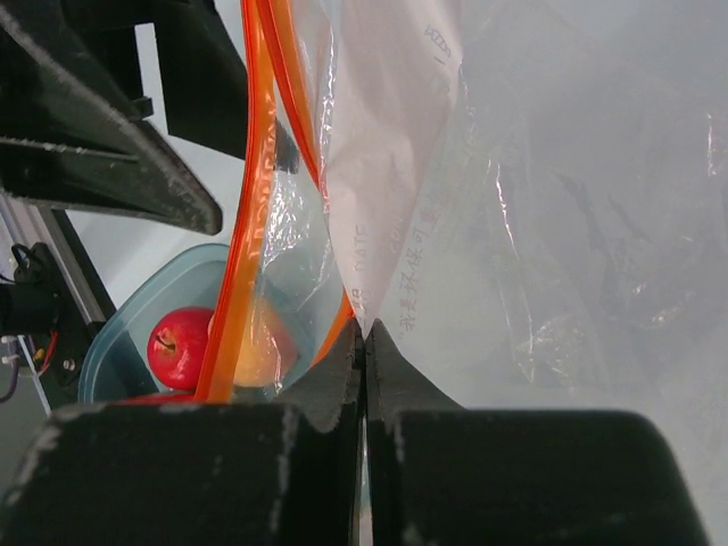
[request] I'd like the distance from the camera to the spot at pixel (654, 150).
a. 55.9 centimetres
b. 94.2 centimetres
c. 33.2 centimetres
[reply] c
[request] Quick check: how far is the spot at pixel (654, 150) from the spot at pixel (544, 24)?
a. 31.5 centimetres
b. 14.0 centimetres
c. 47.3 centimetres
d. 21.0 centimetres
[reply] b
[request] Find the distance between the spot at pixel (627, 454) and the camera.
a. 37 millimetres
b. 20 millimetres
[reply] a
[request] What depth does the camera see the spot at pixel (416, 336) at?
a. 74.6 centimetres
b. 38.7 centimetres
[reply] b
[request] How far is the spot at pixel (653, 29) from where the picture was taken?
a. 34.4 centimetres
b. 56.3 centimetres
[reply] a
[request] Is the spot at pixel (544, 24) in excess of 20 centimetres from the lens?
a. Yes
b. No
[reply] a
